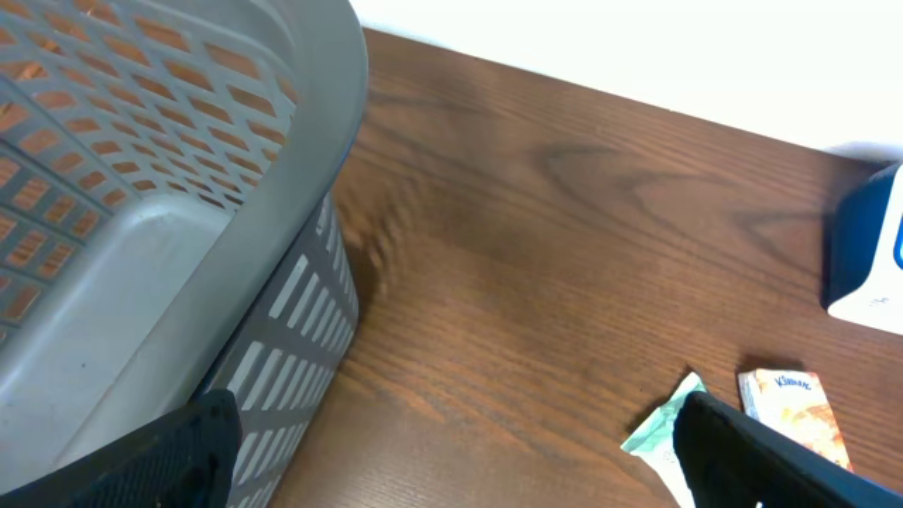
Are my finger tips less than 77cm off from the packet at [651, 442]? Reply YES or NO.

YES

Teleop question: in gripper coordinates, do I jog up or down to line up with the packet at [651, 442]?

down

